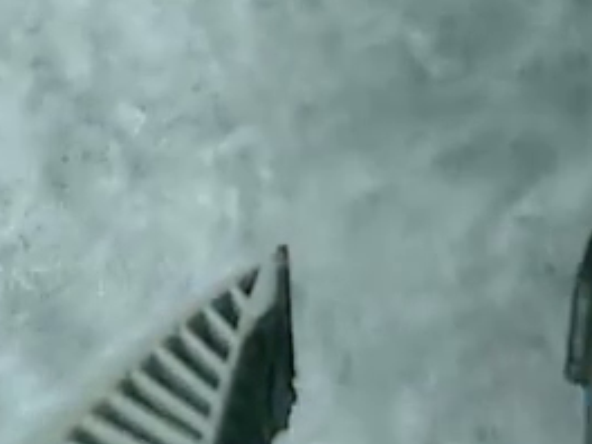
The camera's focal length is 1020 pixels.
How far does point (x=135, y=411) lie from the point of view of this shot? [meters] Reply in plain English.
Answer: Relative to the camera, point (x=135, y=411) sits at a depth of 0.099 meters.
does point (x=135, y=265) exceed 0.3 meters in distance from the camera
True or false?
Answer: false
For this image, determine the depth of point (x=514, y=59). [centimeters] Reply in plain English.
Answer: The distance from the camera to point (x=514, y=59) is 12.6 centimeters.
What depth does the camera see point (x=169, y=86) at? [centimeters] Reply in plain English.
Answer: In this image, the depth of point (x=169, y=86) is roughly 13.0 centimeters.
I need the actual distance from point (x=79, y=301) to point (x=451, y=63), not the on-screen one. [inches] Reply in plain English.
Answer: Measured point to point, point (x=79, y=301) and point (x=451, y=63) are 2.3 inches apart.
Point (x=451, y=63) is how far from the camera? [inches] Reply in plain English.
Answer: In camera coordinates, point (x=451, y=63) has a depth of 5.0 inches.
